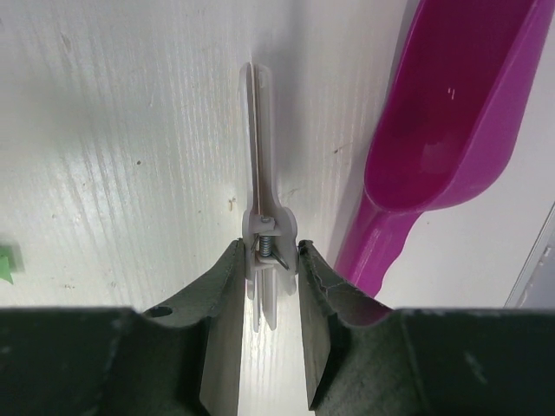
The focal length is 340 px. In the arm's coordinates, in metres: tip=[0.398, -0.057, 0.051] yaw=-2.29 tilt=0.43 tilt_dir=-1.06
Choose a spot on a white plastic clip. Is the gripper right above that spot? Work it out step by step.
White plastic clip: pixel (269, 223)
Where the gripper would land: (272, 245)
Offset right in the picture ≈ -0.002 m
Offset up in the picture ≈ 0.009 m
Picture right, in the arm's axes = (cos(yaw), sin(yaw)) = (cos(-2.29), sin(-2.29)) = (-0.659, -0.752)
Picture up, in the arm's axes = (-sin(yaw), cos(yaw)) = (0.752, -0.659)
Move = offset right × picture right + offset up × picture up = -0.002 × (-0.659, -0.752) + 0.009 × (0.752, -0.659) = (0.008, -0.004) m
New position = tip + move = (0.398, -0.057) + (0.008, -0.004) = (0.406, -0.061) m
Length of the move = √(0.008² + (-0.004)²) = 0.009 m
Lined up (within 0.02 m)? 0.009 < 0.02, so yes
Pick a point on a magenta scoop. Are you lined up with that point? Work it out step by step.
Magenta scoop: pixel (446, 133)
Where the gripper would land: (272, 245)
Offset right in the picture ≈ 0.068 m
Offset up in the picture ≈ 0.049 m
Picture right, in the arm's axes = (cos(yaw), sin(yaw)) = (cos(-2.29), sin(-2.29)) = (-0.659, -0.752)
Picture up, in the arm's axes = (-sin(yaw), cos(yaw)) = (0.752, -0.659)
Move = offset right × picture right + offset up × picture up = 0.068 × (-0.659, -0.752) + 0.049 × (0.752, -0.659) = (-0.008, -0.083) m
New position = tip + move = (0.398, -0.057) + (-0.008, -0.083) = (0.390, -0.140) m
Length of the move = √((-0.008)² + (-0.083)²) = 0.083 m
Lined up (within 0.02 m)? 0.083 ≥ 0.02, so no
